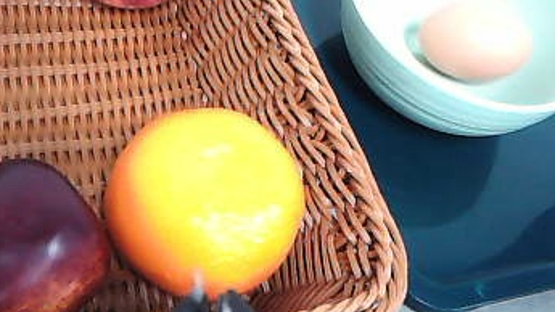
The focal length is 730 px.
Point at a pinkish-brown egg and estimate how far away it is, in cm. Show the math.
Pixel: (472, 39)
Edges: (419, 41), (531, 41)
Span in pixels = 531 - 419 = 112 px
Physical span ≈ 6.1 cm
Distance from the camera = focal length × physical span / span in pixels = 730 × 6.1 / 112 = 39.8 cm
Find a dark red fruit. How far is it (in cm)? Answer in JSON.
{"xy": [4, 253], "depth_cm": 23.4}
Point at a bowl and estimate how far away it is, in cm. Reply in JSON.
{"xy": [520, 84], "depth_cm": 40.4}
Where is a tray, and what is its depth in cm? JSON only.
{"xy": [520, 221], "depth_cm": 37.8}
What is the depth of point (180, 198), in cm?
26.1
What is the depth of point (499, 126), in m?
0.354
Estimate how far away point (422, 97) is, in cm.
34.9
